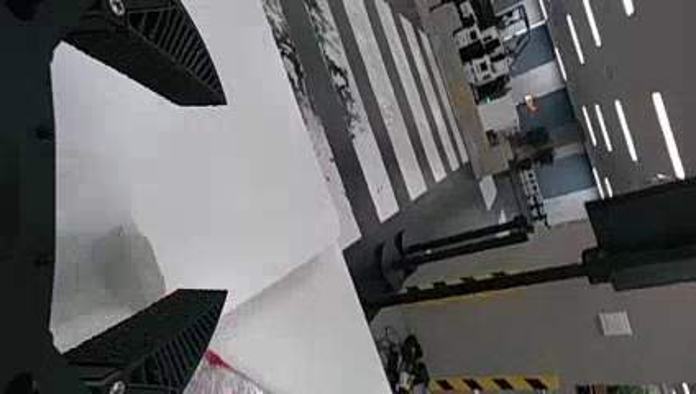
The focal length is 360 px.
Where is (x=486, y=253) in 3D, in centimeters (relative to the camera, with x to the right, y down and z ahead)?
(91.2, 39.9, 244.1)

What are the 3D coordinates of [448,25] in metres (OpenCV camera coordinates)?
(1.677, -2.996, 6.245)

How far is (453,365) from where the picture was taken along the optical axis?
2279 millimetres

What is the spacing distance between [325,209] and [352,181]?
173.1 cm

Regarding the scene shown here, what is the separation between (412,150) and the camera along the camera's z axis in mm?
3582

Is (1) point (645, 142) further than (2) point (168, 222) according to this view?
Yes

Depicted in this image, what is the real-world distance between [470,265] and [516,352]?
0.564 m

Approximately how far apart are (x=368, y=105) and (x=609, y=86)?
22.357 ft

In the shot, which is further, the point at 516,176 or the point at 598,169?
the point at 516,176

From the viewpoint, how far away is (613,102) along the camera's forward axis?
24.051 ft

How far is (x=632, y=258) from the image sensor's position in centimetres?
113.5

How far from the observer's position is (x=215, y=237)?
39.9 centimetres

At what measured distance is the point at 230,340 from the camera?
43.2cm

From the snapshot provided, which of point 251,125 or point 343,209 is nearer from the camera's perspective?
point 251,125

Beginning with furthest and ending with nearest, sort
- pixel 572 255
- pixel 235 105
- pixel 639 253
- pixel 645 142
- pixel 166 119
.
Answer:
pixel 645 142, pixel 572 255, pixel 639 253, pixel 235 105, pixel 166 119

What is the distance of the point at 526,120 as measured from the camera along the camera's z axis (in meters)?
13.590

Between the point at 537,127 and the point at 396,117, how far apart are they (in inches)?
477.47

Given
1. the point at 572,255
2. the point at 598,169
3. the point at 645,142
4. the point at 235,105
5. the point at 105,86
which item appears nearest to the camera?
the point at 105,86

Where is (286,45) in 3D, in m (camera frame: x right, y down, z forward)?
(-0.395, -0.886, 2.094)

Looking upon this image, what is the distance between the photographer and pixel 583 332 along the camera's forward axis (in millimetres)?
1912

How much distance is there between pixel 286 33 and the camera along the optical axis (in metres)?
2.124

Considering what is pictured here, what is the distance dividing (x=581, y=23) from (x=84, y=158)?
9845mm

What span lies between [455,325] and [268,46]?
7.012 ft
